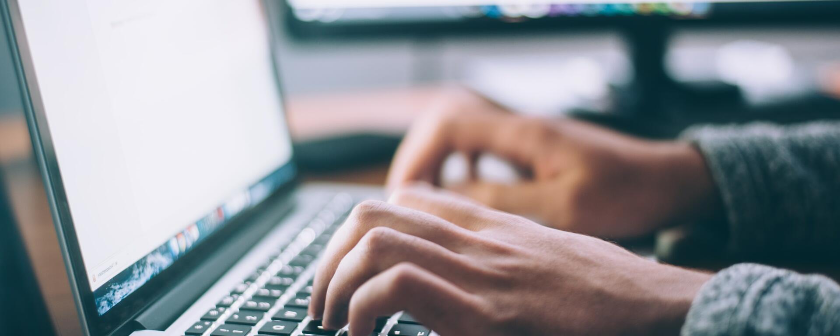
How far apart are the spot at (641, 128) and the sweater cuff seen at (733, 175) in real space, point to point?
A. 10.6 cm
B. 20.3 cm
B.
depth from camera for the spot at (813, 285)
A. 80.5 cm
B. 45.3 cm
B.
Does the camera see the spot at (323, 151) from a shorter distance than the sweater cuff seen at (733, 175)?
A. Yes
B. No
B.
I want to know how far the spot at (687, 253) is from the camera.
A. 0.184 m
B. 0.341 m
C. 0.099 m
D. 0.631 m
D.
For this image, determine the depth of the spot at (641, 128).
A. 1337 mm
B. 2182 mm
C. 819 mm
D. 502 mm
C.
